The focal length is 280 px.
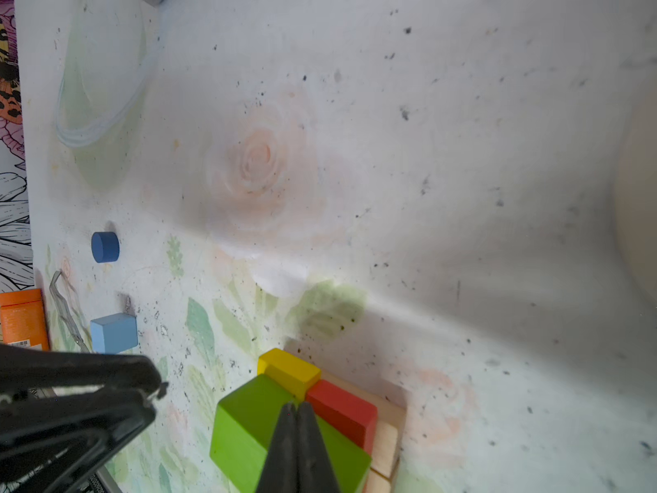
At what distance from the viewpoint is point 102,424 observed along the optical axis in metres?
0.07

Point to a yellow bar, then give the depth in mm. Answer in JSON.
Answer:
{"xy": [289, 371], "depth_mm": 130}

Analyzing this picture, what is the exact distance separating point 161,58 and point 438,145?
220mm

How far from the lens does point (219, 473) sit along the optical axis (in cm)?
20.6

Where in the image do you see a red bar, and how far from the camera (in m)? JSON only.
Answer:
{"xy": [339, 410], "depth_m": 0.116}

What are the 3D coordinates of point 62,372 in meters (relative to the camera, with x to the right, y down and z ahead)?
(-0.084, 0.037, 0.076)

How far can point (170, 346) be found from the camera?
0.23 meters

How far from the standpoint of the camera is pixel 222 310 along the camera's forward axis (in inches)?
7.51

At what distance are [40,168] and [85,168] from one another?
17.7 centimetres

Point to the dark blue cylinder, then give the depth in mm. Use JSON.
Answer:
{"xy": [104, 247], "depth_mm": 255}

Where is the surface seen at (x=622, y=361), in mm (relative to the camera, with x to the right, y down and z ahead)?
(93, 35, 98)

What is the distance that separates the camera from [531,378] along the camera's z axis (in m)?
0.11

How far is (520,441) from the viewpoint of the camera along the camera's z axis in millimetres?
112

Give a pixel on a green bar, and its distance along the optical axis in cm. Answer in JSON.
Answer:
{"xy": [250, 410], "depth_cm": 11.1}

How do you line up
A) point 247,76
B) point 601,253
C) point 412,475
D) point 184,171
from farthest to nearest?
1. point 184,171
2. point 247,76
3. point 412,475
4. point 601,253

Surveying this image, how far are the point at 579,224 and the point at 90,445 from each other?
0.17m

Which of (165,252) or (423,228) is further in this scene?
(165,252)

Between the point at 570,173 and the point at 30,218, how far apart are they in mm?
675

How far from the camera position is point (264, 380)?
13.0 cm

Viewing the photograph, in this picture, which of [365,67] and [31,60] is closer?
[365,67]

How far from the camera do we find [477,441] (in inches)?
4.66
